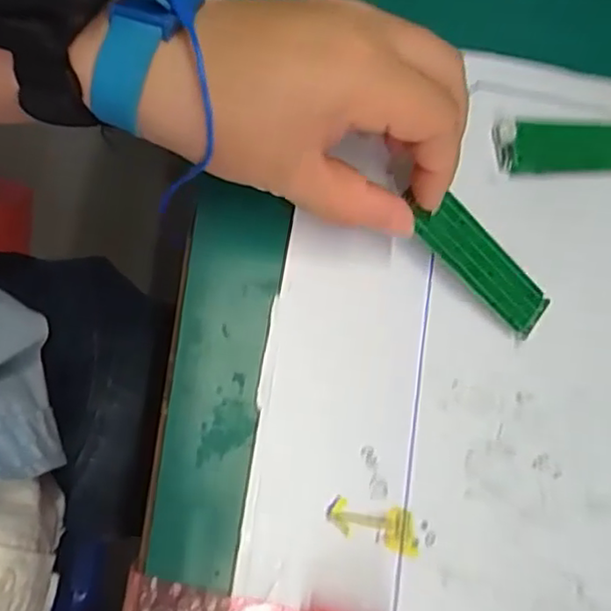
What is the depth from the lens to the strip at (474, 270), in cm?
25.0
